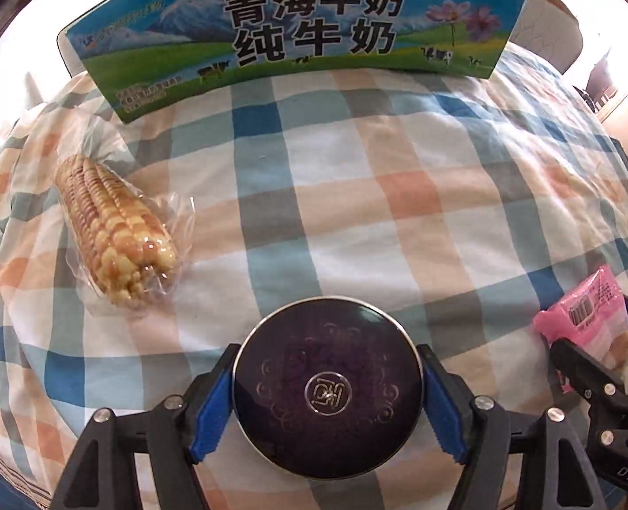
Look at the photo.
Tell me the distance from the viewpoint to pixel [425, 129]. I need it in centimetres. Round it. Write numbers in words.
Fifteen centimetres.
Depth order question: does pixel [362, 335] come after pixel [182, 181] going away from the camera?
No.
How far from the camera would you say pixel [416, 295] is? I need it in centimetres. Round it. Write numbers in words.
Twelve centimetres.
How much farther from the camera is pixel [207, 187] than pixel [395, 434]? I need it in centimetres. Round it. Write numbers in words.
Six centimetres.
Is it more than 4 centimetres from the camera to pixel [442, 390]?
Yes.
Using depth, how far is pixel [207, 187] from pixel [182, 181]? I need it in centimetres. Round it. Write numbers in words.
Two centimetres.
